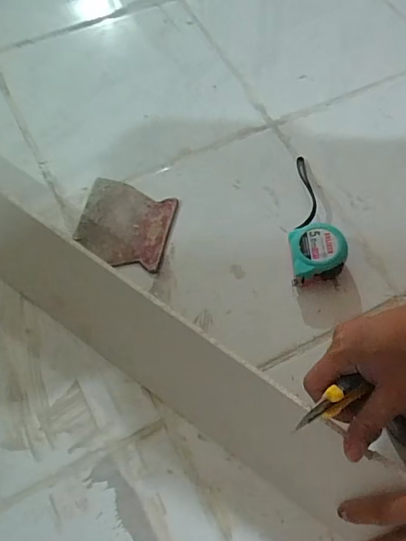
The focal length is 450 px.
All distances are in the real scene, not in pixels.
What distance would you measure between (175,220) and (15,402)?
0.898ft

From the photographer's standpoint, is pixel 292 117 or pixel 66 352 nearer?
pixel 66 352

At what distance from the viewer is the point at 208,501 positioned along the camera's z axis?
415 mm

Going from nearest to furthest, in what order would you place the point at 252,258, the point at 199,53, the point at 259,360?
1. the point at 259,360
2. the point at 252,258
3. the point at 199,53

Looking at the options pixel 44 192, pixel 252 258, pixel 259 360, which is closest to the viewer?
pixel 259 360

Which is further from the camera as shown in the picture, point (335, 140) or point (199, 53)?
point (199, 53)

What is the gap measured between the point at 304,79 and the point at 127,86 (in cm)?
25.4

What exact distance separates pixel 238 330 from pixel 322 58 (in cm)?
45.6

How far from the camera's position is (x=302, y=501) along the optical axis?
40.8cm

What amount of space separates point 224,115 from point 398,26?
0.33 meters

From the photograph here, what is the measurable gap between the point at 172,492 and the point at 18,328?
0.816 feet

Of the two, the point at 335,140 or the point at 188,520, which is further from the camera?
the point at 335,140

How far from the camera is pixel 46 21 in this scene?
2.542 feet

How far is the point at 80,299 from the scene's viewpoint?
1.616 feet

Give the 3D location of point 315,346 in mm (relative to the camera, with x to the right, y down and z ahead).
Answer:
(126, 85, 490)

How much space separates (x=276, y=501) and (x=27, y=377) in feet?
0.95

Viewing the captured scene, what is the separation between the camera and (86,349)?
0.50 meters

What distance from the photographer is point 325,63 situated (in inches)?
27.78

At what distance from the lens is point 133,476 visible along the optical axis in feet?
1.42

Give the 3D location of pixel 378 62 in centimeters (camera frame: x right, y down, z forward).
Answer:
(26.6, -30.8, 70.1)

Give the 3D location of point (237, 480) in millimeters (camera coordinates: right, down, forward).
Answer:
(34, 207, 423)

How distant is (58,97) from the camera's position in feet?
2.22

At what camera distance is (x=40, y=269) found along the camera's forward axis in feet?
1.66
